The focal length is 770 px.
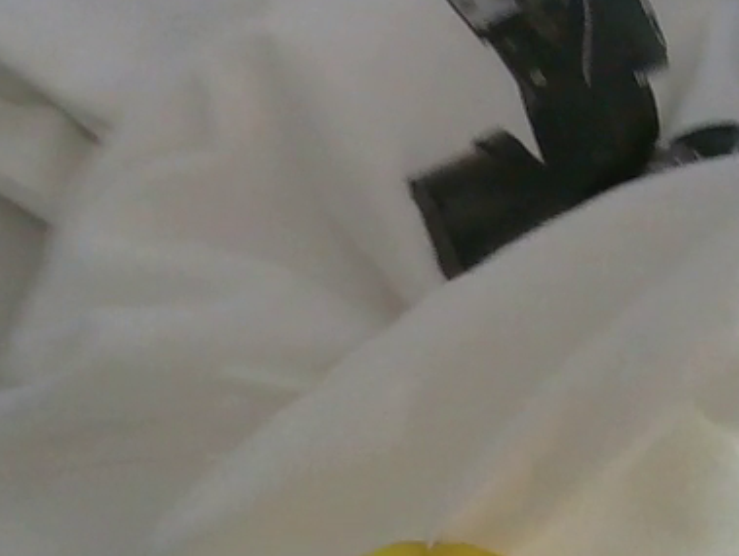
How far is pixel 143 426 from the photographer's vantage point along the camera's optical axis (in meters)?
0.137

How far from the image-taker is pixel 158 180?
0.154m

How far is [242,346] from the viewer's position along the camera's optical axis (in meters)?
0.139

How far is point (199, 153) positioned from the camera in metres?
0.154

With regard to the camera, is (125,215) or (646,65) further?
(646,65)

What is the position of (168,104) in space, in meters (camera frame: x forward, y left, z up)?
(0.157, 0.040, 0.035)

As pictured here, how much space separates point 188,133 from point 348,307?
0.047 m

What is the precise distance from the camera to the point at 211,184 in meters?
0.153

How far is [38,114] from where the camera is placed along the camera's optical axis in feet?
0.556

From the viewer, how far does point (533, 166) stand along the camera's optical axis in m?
0.169

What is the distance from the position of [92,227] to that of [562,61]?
0.361 feet

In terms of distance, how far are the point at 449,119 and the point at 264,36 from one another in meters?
0.041

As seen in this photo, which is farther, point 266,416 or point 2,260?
point 2,260

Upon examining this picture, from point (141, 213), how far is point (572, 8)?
0.111 meters

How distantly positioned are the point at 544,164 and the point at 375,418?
0.266 feet

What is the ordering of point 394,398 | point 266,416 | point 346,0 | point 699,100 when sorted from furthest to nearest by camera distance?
point 699,100 > point 346,0 > point 266,416 > point 394,398

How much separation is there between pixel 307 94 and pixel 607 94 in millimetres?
75

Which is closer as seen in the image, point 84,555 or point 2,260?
point 84,555

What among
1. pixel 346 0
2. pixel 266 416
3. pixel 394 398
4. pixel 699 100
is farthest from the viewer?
pixel 699 100

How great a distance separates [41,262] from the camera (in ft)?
0.571

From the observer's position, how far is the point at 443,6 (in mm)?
169

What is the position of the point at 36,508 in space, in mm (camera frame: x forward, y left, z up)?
(134, 57, -39)

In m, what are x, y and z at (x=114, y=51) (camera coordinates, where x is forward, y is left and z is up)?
(0.173, 0.056, 0.049)
